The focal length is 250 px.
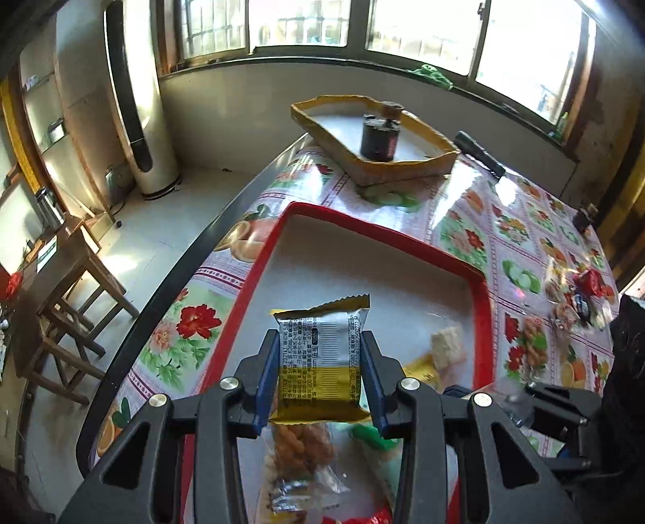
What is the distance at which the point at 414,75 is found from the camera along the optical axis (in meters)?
0.82

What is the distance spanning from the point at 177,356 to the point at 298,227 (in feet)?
0.48

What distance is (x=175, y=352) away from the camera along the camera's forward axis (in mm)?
164

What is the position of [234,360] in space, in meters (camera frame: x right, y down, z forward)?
(-0.057, 0.059, 0.153)

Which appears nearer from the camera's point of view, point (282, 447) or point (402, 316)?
point (282, 447)

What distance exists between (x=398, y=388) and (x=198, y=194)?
1.80m

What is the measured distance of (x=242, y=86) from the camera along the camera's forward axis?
1.09 meters

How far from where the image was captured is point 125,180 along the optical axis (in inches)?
55.60

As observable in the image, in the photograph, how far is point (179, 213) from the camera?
56.01 inches

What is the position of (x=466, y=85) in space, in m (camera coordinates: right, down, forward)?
(0.738, -0.941, 0.816)

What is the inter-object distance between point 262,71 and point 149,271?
127.1 centimetres

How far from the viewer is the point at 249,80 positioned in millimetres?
1047

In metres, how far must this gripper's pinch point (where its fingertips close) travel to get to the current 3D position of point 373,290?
0.09

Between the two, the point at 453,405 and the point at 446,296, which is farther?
the point at 446,296

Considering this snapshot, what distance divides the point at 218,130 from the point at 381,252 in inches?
65.42

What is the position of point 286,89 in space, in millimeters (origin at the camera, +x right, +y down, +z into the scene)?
(-181, -984, 1061)

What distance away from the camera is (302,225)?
0.21m

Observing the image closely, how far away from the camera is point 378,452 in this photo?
0.12 m

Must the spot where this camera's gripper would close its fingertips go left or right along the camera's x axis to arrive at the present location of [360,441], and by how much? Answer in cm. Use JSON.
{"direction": "right", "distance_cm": 2.6}

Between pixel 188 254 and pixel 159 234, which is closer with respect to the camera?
pixel 188 254

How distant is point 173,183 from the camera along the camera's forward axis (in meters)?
1.56

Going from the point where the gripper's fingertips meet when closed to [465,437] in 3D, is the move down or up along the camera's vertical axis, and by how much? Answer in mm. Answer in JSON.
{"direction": "down", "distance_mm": 19}

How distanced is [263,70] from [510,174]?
1.27 m

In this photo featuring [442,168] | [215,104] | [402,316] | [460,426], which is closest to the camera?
[460,426]

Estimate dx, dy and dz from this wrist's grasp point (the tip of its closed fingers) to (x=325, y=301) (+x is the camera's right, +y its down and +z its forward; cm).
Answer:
(0.4, -1.2, 5.9)

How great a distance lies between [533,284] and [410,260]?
250 millimetres

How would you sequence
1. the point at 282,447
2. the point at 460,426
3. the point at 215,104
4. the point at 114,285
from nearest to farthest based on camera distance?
the point at 460,426 < the point at 282,447 < the point at 114,285 < the point at 215,104
